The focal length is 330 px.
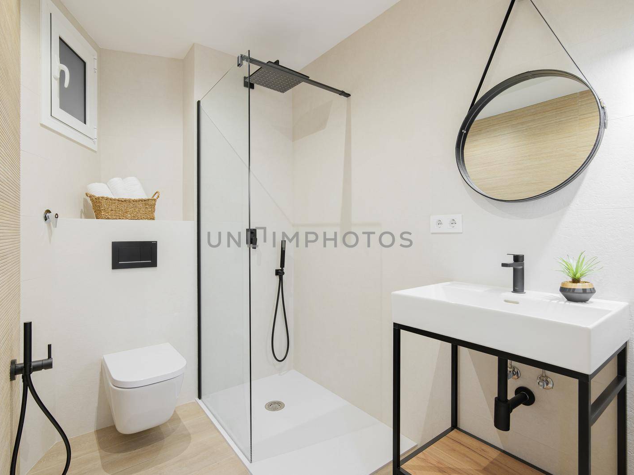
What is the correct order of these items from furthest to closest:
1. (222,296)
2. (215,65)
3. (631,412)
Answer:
(215,65), (222,296), (631,412)

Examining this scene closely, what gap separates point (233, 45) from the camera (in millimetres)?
2371

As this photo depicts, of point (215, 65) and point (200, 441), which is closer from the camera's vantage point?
point (200, 441)

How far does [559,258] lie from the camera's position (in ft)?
4.48

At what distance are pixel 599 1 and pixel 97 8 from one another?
2468 mm

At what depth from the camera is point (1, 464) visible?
0.84 metres

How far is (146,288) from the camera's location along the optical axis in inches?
84.9

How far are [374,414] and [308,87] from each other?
2.42 meters

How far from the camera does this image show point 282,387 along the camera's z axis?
256 cm

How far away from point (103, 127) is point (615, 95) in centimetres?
283

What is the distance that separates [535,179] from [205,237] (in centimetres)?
188

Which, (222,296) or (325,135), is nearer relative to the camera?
(222,296)

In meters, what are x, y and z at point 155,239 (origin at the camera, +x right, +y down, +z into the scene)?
(-1.07, 0.01, 2.18)

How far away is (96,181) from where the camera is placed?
226 cm

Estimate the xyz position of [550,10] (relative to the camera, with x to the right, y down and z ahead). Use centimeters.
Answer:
(94, -92, 137)

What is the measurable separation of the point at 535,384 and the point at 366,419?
1.08 meters

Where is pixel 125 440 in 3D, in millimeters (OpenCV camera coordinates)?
(-1103, 1167, 1892)

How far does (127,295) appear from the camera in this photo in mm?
2083

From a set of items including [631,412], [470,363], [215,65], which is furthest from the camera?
[215,65]

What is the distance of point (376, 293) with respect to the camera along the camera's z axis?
83.5 inches

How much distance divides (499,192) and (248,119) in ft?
4.00

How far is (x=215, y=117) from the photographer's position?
2027 millimetres
